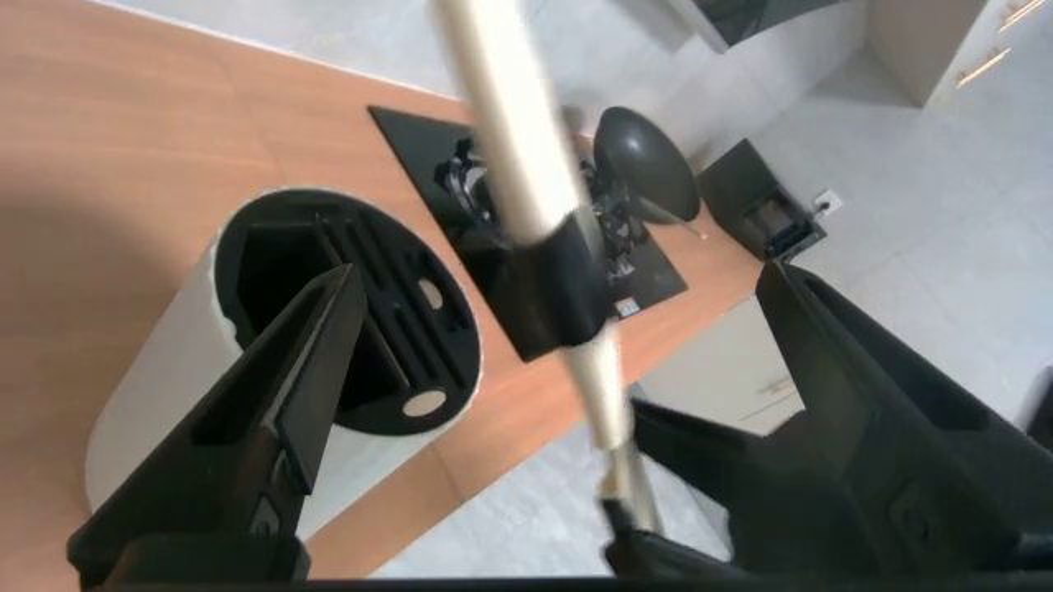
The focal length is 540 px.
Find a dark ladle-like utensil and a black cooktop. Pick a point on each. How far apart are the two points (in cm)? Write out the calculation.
Dark ladle-like utensil: at (642, 161), depth ≈ 115.5 cm
Black cooktop: at (425, 140), depth ≈ 71.2 cm
Offset in the image plane ≈ 39.6 cm
Depth offset = 115.5 − 71.2 = 44.3 cm
Straight-line distance = √(offset in the image plane² + depth offset²) = √(39.6² + 44.3²) = 59.4 cm
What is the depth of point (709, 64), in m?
1.273
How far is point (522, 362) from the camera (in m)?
0.627
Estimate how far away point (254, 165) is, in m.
0.520
